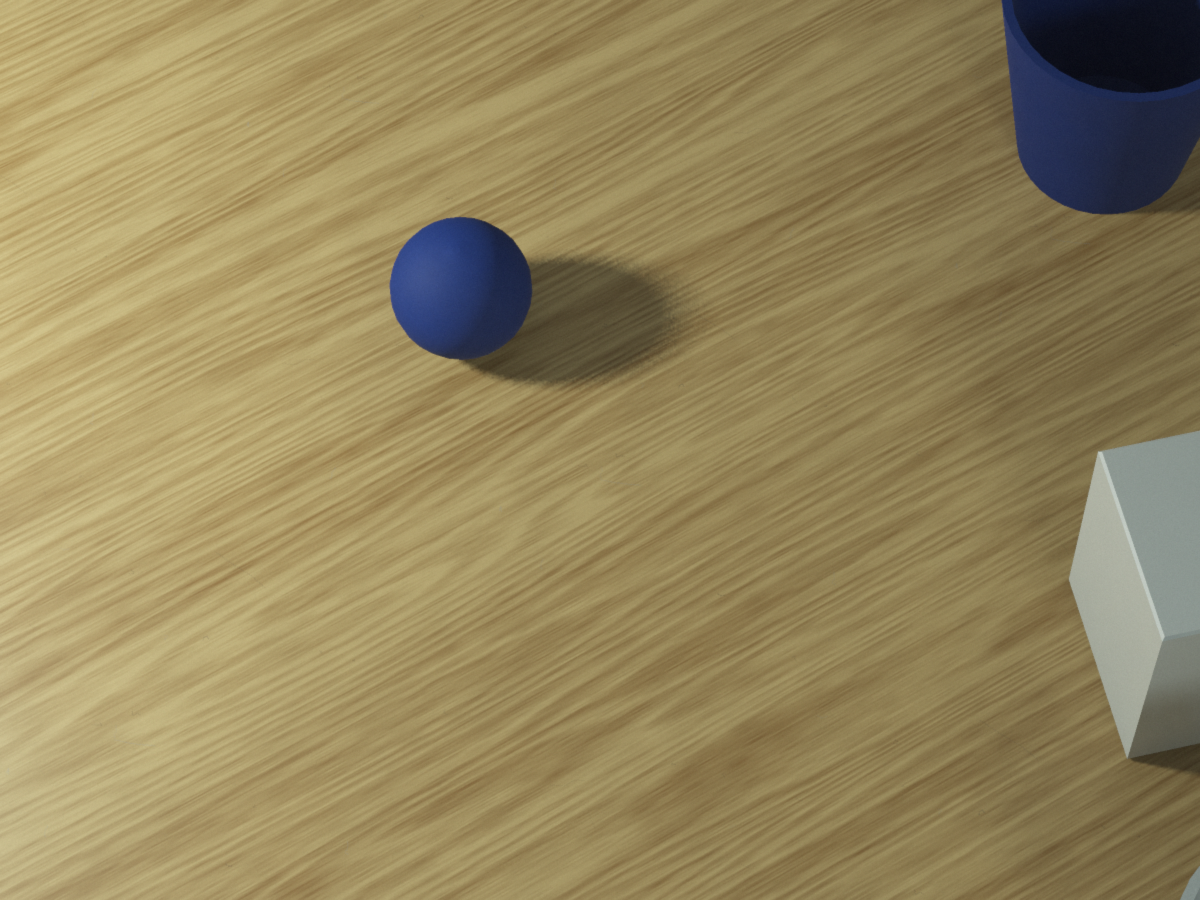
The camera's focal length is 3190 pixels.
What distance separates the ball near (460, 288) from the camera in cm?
93.5
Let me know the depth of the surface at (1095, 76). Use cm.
100.9
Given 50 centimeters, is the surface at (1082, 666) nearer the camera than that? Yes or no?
no
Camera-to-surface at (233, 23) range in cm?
103.3
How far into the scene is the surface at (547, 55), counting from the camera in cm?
102.4
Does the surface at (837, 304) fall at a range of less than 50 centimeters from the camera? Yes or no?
no
